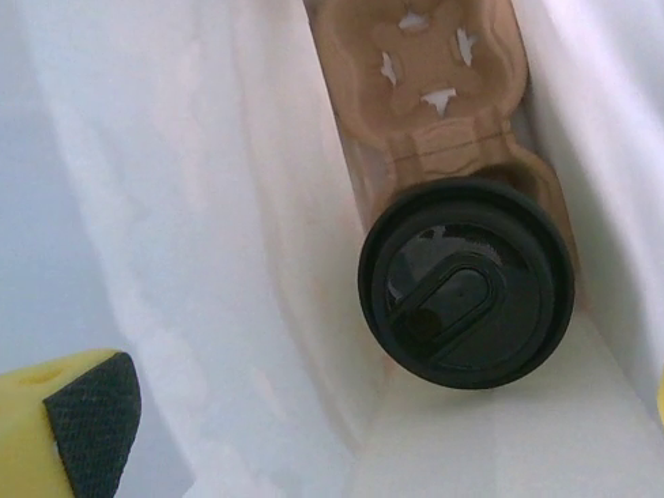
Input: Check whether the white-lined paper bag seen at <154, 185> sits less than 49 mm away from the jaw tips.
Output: no
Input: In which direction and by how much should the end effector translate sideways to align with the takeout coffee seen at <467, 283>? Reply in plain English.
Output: Approximately 30 mm right.
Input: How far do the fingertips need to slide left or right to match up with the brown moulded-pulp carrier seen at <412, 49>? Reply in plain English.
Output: 13 mm right, approximately.
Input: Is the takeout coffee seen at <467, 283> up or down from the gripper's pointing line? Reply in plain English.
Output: It's down in the gripper's frame.
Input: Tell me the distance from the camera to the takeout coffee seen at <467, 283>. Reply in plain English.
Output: It's about 210 mm away.
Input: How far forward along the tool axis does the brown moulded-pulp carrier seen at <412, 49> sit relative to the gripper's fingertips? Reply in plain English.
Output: The brown moulded-pulp carrier seen at <412, 49>: 260 mm.
